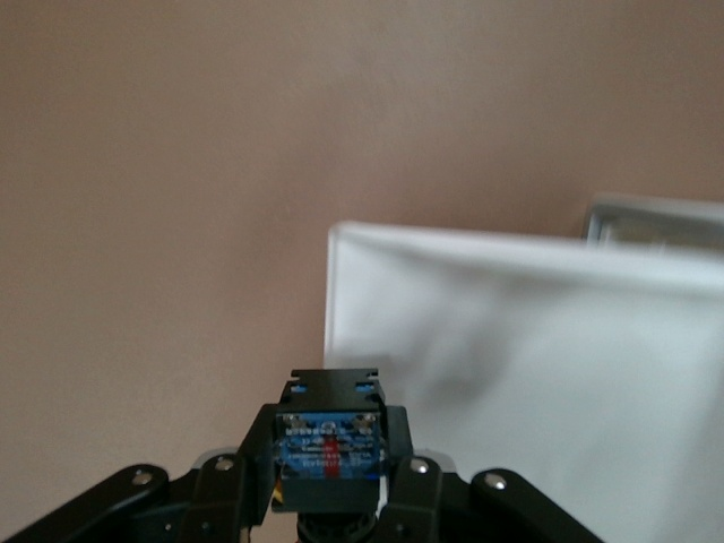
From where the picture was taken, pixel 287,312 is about 357 mm away.
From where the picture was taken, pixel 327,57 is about 305 mm away.
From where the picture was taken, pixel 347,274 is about 212 mm away.
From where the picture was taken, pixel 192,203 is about 340 mm away.
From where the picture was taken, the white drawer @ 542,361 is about 198 mm away.
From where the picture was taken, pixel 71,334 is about 379 mm away.
